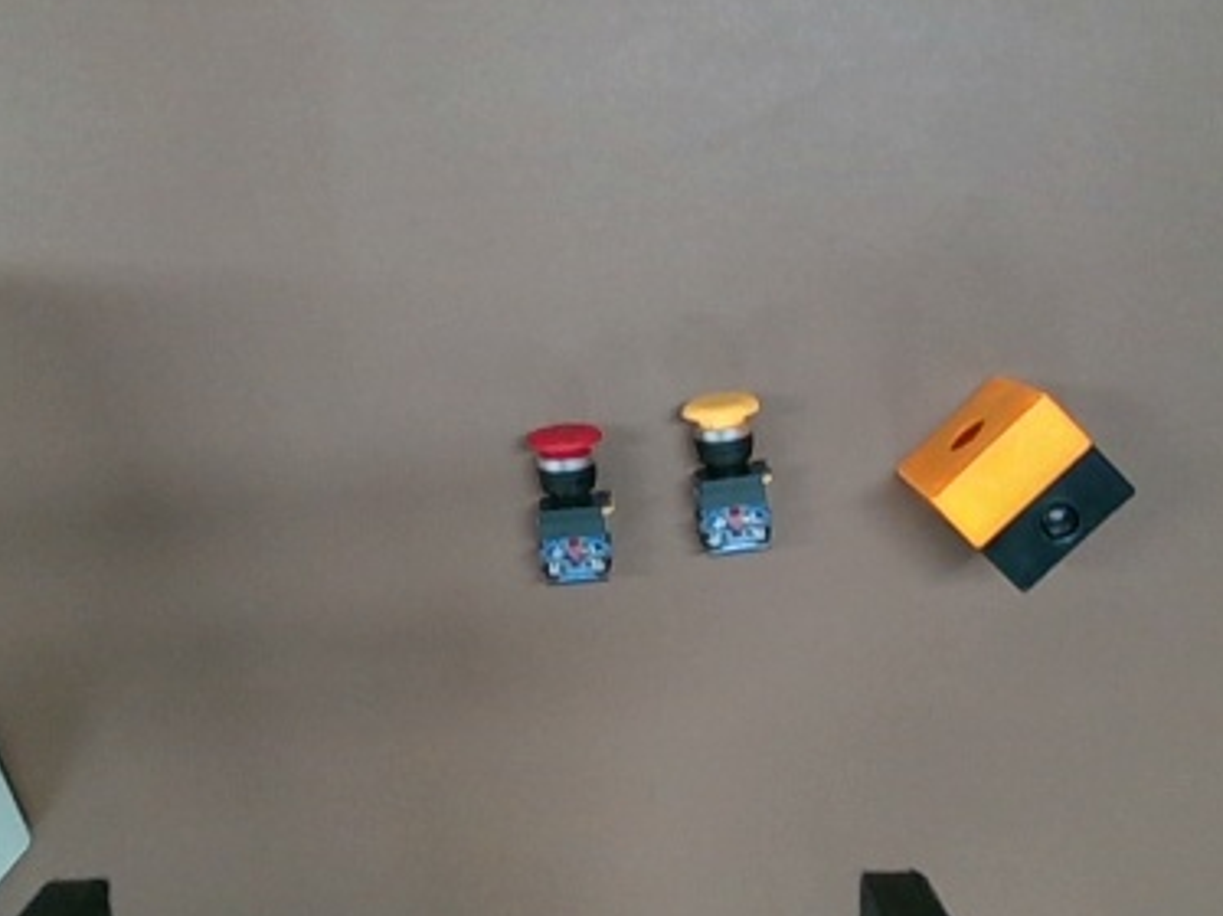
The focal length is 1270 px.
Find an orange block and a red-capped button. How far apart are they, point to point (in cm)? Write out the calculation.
Orange block: at (995, 456), depth ≈ 57.8 cm
Red-capped button: at (573, 440), depth ≈ 62.9 cm
Gap in the image plane ≈ 19.3 cm
Depth gap = 62.9 − 57.8 = 5.1 cm
Straight-line distance = √(gap in the image plane² + depth gap²) = √(19.3² + 5.1²) = 20.0 cm
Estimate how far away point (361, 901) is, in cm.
70.7
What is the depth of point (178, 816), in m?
0.70
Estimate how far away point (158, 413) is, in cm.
66.0
